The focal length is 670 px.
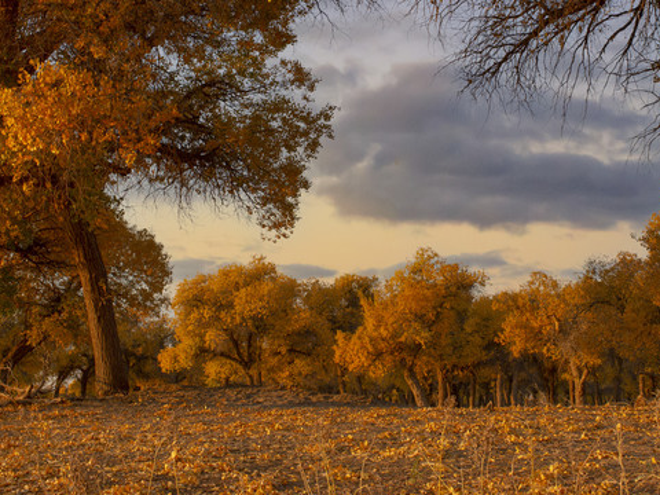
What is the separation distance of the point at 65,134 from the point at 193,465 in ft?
19.9

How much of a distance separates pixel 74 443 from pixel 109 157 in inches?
321

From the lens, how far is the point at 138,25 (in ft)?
37.6

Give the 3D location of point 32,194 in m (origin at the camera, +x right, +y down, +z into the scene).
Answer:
(-6.58, -1.18, 15.46)

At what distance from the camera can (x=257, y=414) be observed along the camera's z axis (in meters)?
11.9

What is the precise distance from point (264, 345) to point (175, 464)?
33913 millimetres

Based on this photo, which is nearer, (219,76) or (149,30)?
(149,30)

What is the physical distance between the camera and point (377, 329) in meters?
29.5

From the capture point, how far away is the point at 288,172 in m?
15.5

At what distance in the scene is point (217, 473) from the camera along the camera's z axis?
230 inches

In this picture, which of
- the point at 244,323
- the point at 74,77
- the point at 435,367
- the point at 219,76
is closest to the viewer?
the point at 74,77

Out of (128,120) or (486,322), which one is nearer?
(128,120)

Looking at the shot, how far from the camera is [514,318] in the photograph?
32740 mm

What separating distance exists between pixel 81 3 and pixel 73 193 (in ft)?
13.2

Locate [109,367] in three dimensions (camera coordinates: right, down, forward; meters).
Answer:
(-5.11, 2.81, 16.08)

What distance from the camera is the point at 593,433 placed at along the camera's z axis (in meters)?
7.22

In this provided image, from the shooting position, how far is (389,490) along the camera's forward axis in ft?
15.5

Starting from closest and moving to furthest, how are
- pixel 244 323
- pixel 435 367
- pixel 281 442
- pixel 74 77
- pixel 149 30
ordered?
pixel 281 442 < pixel 74 77 < pixel 149 30 < pixel 435 367 < pixel 244 323

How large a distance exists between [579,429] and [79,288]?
20.5 m

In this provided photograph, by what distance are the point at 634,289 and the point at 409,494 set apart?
87.1 feet

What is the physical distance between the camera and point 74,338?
2650 centimetres

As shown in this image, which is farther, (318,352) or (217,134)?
(318,352)

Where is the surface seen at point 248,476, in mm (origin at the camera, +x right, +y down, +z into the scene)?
(-662, 1877, 5555)
